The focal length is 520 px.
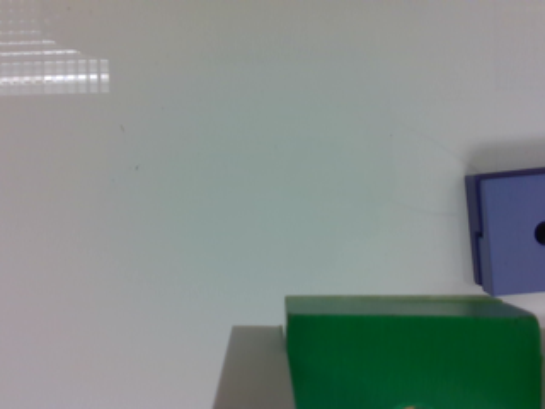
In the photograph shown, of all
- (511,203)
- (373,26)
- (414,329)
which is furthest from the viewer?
(373,26)

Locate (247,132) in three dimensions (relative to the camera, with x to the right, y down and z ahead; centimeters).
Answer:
(-1.9, -5.2, 38.5)

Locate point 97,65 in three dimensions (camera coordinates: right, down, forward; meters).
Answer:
(-0.129, -0.101, 0.387)

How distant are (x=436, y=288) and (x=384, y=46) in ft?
0.59

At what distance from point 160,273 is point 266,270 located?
0.08 meters

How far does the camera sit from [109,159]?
388 mm

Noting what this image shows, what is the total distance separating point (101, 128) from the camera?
388mm

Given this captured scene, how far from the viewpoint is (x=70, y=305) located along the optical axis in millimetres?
393

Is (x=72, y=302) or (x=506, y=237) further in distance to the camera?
(x=72, y=302)

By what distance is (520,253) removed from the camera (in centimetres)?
35.7

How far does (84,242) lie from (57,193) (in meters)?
0.04

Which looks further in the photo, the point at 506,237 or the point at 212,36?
the point at 212,36

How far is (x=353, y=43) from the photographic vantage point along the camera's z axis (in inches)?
15.02

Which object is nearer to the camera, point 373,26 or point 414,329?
point 414,329

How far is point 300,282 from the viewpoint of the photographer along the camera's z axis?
38.7cm

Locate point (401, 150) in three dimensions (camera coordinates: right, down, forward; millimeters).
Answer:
(93, -38, 383)

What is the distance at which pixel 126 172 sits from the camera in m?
0.39

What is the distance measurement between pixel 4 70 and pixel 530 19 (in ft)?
1.26

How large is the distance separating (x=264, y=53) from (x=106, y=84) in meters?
0.12

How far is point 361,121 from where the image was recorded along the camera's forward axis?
38.3cm

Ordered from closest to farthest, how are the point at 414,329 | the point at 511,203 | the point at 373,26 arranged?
the point at 414,329, the point at 511,203, the point at 373,26

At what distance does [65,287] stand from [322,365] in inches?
12.90

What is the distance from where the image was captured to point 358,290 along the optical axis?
387 millimetres
